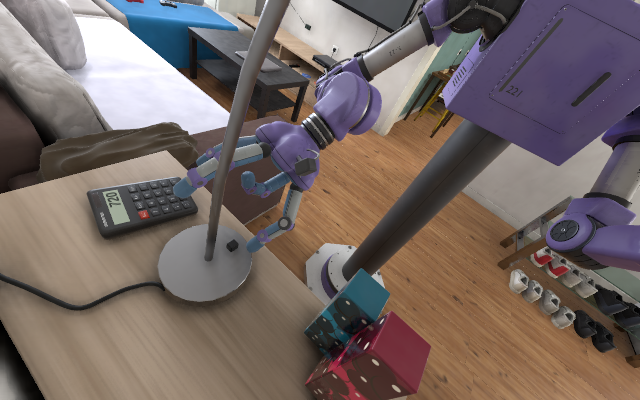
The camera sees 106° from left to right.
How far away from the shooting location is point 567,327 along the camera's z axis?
1.89 m

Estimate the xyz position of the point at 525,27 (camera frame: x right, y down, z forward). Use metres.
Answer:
(0.435, -0.365, 0.514)

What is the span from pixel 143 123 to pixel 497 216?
3.30 metres

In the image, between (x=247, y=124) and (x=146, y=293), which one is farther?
(x=247, y=124)

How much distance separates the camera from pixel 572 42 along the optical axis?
50.4 cm

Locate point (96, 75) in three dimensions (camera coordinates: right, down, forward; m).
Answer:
(-1.216, -0.677, 1.320)

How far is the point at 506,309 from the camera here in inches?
70.69

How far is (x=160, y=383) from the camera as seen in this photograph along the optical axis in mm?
296

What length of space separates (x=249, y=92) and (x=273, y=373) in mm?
361

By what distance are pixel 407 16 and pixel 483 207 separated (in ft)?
7.00

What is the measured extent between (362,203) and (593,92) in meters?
1.56

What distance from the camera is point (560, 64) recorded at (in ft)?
1.74

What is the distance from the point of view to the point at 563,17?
488 millimetres

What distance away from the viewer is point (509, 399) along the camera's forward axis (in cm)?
133.8

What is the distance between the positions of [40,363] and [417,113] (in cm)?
483.7

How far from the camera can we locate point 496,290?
1.90 meters

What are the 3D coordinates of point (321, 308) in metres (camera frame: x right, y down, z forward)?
(0.003, 0.191, 0.428)

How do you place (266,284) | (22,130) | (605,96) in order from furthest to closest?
1. (22,130)
2. (605,96)
3. (266,284)

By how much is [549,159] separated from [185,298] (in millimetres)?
889

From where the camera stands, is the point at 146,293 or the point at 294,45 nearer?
the point at 146,293

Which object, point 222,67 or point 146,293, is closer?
point 146,293

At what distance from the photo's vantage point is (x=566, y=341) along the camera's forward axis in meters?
1.78

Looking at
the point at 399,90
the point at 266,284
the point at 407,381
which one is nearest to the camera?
the point at 407,381
